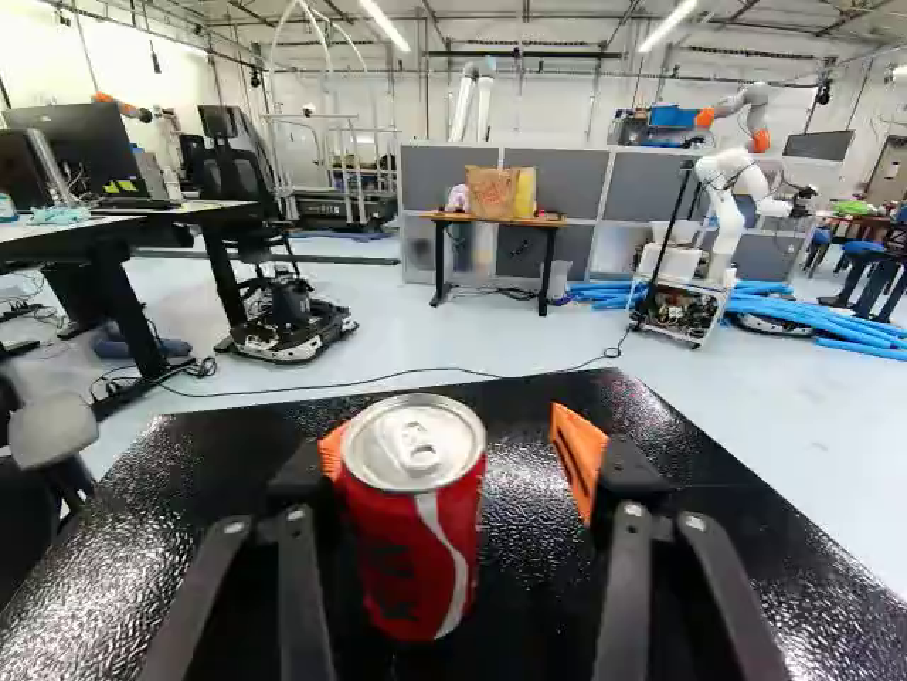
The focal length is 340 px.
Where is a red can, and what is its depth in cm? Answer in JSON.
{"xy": [391, 500], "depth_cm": 11.7}
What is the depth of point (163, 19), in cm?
532.6
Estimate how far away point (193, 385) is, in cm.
168.4
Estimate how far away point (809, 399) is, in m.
1.791
